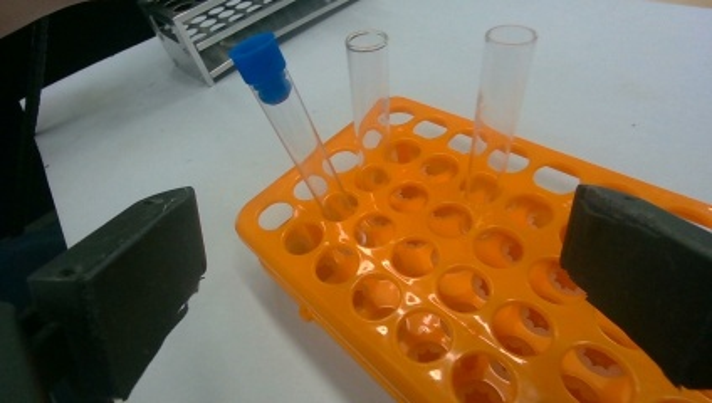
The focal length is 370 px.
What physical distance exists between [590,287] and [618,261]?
10 millimetres

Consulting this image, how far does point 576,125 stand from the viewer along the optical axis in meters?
0.24

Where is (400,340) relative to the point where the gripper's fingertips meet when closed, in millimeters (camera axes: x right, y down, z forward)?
(6, 41, 11)

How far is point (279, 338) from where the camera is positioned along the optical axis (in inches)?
7.27

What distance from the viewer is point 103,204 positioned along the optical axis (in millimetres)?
289

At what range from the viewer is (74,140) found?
0.37 m

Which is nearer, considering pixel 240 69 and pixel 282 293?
pixel 240 69

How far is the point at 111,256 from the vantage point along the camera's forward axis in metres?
0.06

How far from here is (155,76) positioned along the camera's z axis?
1.416ft

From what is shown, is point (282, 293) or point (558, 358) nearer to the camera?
point (558, 358)

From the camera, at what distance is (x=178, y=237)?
78 mm

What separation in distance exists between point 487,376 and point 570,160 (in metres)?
0.10

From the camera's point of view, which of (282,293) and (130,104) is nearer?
(282,293)

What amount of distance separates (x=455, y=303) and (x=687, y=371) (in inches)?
2.88

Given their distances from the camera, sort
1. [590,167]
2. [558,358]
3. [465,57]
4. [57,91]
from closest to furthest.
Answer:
1. [558,358]
2. [590,167]
3. [465,57]
4. [57,91]

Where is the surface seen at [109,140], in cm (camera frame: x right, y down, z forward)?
(-24.0, -6.0, 35.5)

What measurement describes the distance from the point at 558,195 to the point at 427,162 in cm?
5.9

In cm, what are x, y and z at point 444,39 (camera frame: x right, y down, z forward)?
(8.6, -15.7, 35.4)

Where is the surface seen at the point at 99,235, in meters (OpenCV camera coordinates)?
(-0.047, 0.006, 0.066)

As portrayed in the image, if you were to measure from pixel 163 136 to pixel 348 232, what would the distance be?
26.1 centimetres

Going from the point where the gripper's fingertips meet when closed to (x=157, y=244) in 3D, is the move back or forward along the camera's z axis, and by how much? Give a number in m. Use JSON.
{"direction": "back", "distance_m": 0.042}

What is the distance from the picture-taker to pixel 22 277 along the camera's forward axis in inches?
11.62

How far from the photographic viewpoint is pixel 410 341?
4.87 inches

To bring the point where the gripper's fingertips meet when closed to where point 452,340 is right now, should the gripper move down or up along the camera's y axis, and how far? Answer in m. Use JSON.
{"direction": "down", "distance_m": 0.039}

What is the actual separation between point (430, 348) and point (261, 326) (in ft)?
0.34

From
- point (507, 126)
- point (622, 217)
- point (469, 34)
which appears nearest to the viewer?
point (622, 217)

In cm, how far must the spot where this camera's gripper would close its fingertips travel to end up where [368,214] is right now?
5.1
